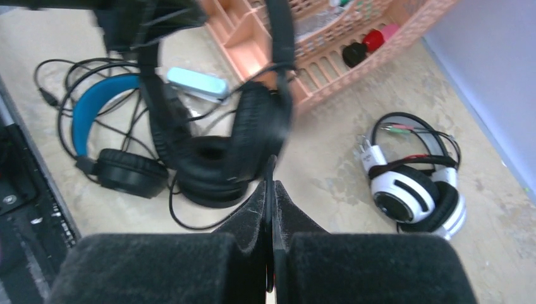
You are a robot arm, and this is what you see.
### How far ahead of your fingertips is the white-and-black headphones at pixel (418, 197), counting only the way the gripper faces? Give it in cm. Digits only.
11.6

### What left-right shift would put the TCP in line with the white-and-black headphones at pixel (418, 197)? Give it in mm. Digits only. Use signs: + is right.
210

